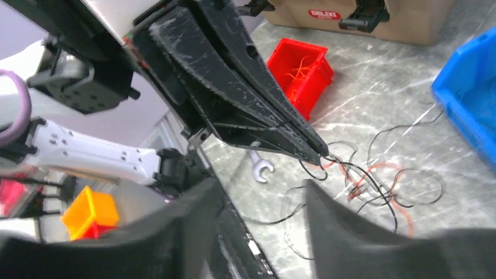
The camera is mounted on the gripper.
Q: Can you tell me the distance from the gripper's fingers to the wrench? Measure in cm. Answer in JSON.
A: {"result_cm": 44.3}
